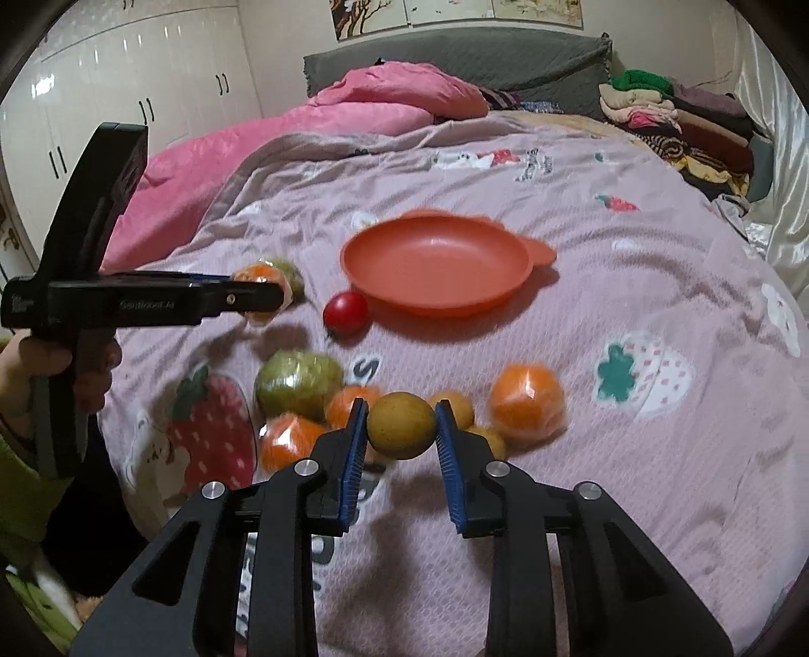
Input: With equal real widths, which would appear wider in the image: the small yellow-brown fruit at [400, 420] or the tomato at [347, 316]?
[A] the tomato
[B] the small yellow-brown fruit
Output: B
Input: Is it false that the tomato at [347, 316] is closer to the camera than the small yellow-brown fruit at [400, 420]?
[A] yes
[B] no
Output: A
